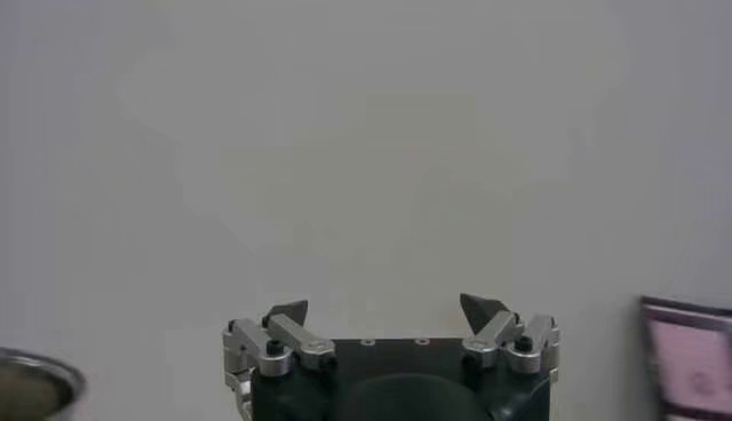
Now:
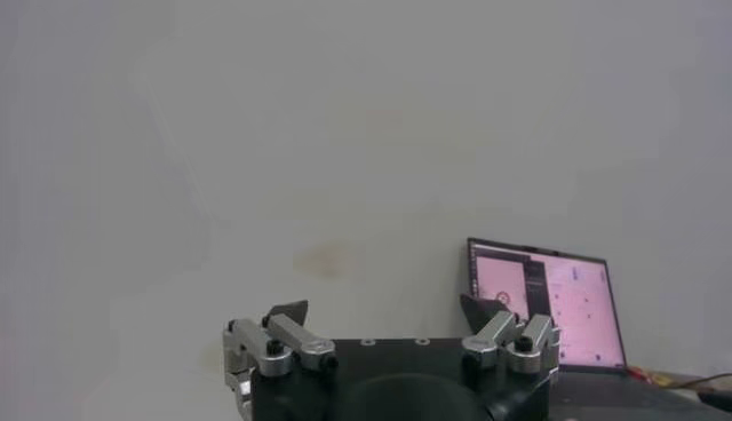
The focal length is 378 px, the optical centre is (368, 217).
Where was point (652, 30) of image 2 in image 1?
out of view
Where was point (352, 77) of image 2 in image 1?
[484, 112]
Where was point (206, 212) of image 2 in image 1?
[331, 262]
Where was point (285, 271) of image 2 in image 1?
[413, 330]
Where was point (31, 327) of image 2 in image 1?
[173, 374]
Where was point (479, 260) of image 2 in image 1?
[658, 325]
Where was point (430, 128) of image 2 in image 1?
[579, 163]
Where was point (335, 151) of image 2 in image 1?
[467, 194]
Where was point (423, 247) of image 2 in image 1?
[578, 306]
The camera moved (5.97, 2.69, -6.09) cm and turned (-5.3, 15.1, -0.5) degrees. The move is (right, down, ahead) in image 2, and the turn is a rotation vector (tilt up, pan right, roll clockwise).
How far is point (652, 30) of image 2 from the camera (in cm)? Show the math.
In image 1: out of view, so can't triangulate
Estimated depth ≈ 93.6 cm
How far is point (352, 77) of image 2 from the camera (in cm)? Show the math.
In image 1: (484, 112)
Lens distortion: small
Corrected for the turn = (484, 112) rotated by (5.3, -15.1, 0.5) degrees = (384, 79)
Parallax in x = 384 − 352 = 32 px
Pixels from centre = 384 − 368 = 16 px
Depth = (focal length × move right − pixels from centre × move ahead) ÷ parallax = (378 × 5.97 − 16 × (-6.09)) ÷ 32 = (2256.66 − (-97.44)) ÷ 32 = 2354.1 ÷ 32 = 73.6 cm
